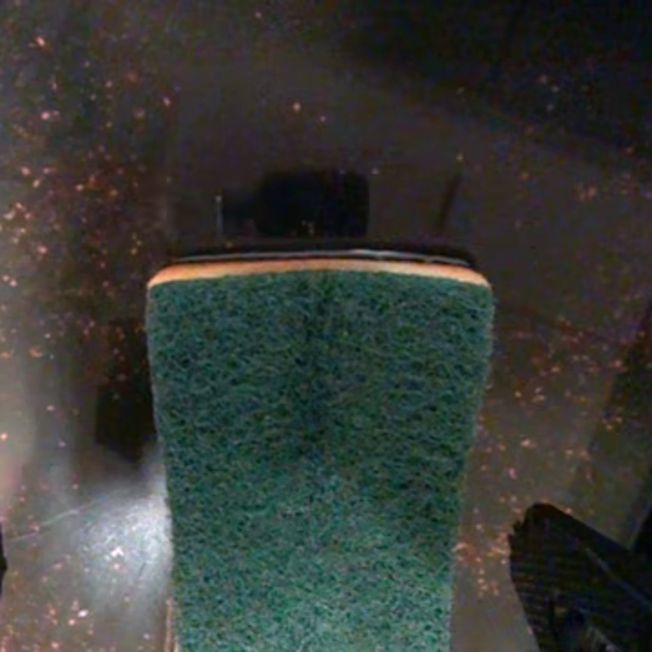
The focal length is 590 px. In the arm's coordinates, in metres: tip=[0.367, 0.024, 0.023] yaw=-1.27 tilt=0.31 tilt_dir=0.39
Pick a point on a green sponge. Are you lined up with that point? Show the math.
Green sponge: pixel (319, 451)
Where the gripper would land: (252, 530)
Gap right in the image: about 0.010 m
Gap up in the image: about 0.014 m
Image right, in the arm's axes = (cos(yaw), sin(yaw)) = (cos(-1.27), sin(-1.27)) = (0.296, -0.955)
Image up, in the arm's axes = (-sin(yaw), cos(yaw)) = (0.955, 0.296)
Move = gap right * image right + gap up * image up = 0.010 * (0.296, -0.955) + 0.014 * (0.955, 0.296) = (0.016, -0.005) m
Goal = tip + move = (0.367, 0.024) + (0.016, -0.005) = (0.383, 0.019) m
Distance to move = sqrt(0.016^2 + (-0.005)^2) = 0.017 m
Lined up (within 0.02 m)? 0.017 < 0.02, so yes
